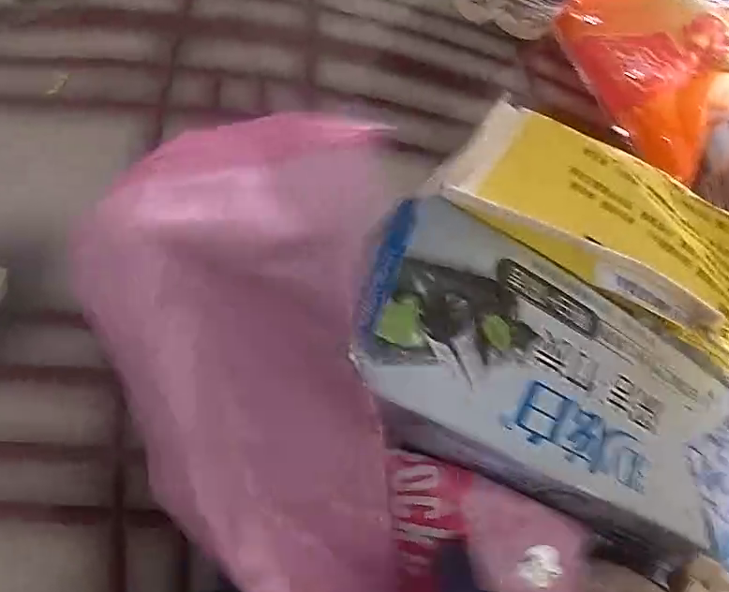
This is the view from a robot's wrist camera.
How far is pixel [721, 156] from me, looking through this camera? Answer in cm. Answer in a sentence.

That's 26.3 cm.

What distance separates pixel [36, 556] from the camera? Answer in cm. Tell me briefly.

Close to 10.2 cm.

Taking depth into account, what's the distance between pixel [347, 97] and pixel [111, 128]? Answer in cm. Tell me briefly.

Roughly 7.3 cm.

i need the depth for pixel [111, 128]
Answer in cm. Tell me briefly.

Maybe 14.5 cm.

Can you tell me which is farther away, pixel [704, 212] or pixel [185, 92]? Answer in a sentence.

That would be pixel [185, 92].

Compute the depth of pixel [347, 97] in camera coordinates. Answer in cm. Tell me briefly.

17.7 cm, roughly.

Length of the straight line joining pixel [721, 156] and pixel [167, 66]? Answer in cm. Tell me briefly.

27.0 cm

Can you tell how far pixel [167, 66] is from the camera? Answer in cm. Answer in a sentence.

It's about 15.9 cm away.

